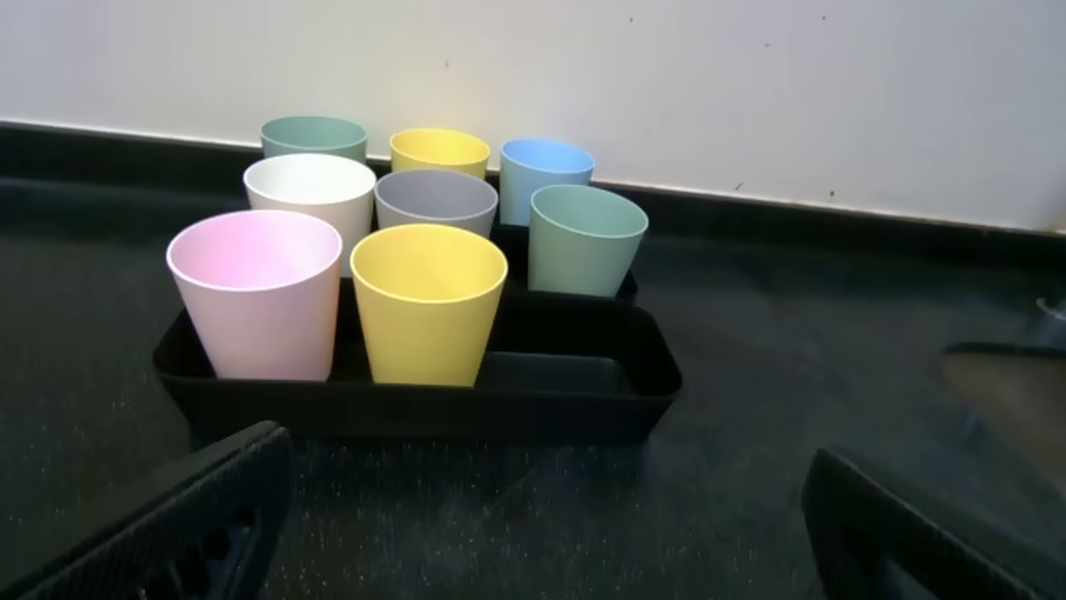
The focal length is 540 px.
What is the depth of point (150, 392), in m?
0.292
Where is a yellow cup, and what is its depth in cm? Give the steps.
Pixel: (427, 267)
Edges: (424, 384), (430, 224)
Span in the image = √((430 − 424)² + (384 − 224)²) = 160 px
Actual span ≈ 8.9 cm
Depth = focal length × actual span ÷ span in the image = 540 × 8.9 ÷ 160 = 30.0 cm
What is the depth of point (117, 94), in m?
0.463
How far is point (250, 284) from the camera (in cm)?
29.0
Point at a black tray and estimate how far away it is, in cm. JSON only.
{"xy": [578, 377], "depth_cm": 35.3}
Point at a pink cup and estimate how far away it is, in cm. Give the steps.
Pixel: (254, 260)
Edges: (254, 210), (254, 377)
Span in the image = 377 − 210 = 167 px
Actual span ≈ 8.6 cm
Depth = focal length × actual span ÷ span in the image = 540 × 8.6 ÷ 167 = 27.8 cm
